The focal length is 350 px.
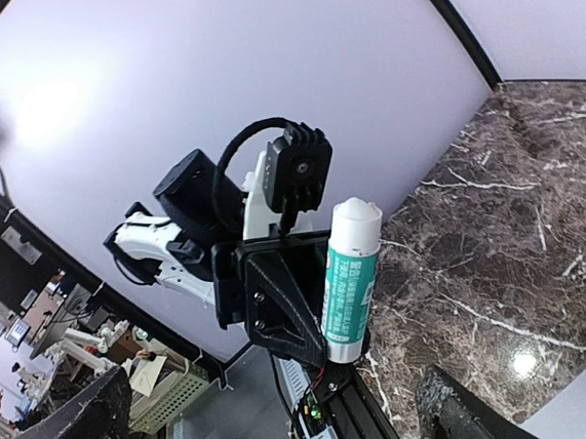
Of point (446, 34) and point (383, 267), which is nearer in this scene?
point (383, 267)

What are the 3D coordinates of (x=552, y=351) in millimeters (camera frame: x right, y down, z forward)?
(305, 154, 315)

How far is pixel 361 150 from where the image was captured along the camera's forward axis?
736mm

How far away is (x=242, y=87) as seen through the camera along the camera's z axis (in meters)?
0.643

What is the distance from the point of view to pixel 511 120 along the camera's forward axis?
62.2 cm

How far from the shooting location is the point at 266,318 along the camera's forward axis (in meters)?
0.220

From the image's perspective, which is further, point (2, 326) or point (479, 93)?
point (2, 326)

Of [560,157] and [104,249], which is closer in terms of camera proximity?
[560,157]

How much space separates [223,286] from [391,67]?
2.168ft

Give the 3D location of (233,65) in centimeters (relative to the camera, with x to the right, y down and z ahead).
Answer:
(-11.2, -29.7, 62.6)

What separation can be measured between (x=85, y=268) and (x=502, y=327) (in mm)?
763

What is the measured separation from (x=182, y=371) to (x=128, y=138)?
541 millimetres

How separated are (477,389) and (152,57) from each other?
748mm

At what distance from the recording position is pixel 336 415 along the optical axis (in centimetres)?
48.7

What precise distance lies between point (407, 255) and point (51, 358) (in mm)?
3965

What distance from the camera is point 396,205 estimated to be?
0.795 m

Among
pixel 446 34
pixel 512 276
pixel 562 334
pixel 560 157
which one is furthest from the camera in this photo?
pixel 446 34

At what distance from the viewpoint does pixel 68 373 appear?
290.3 cm

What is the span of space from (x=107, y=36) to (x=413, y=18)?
0.660 m

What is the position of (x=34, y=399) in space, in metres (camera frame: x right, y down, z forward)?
(-2.472, 1.780, 2.455)

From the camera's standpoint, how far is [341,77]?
684 millimetres

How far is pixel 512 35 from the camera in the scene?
608 millimetres

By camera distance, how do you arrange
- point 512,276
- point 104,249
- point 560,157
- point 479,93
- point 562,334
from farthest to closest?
1. point 479,93
2. point 104,249
3. point 560,157
4. point 512,276
5. point 562,334
